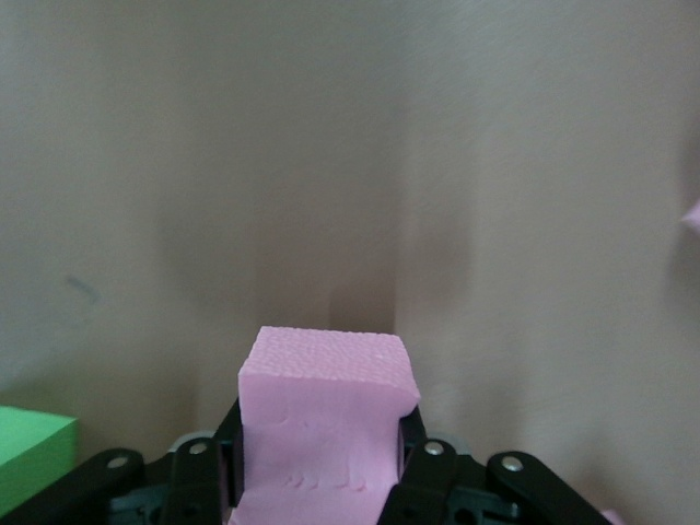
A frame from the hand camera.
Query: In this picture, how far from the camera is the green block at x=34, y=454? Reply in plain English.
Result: I'd say 20.1 cm.
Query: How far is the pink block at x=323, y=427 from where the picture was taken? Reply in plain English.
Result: 12.8 cm, roughly.
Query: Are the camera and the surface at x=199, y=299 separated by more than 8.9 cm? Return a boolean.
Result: true
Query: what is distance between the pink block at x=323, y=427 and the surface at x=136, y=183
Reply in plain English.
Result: Best guess: 15.2 cm.
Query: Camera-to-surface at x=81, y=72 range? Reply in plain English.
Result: Estimated at 20.2 cm.
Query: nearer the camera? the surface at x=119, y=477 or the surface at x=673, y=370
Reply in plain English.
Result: The surface at x=119, y=477 is in front.
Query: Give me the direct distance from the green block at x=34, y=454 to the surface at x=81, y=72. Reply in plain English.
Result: I get 18.4 cm.
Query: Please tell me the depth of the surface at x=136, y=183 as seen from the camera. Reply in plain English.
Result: 20.5 cm, roughly.
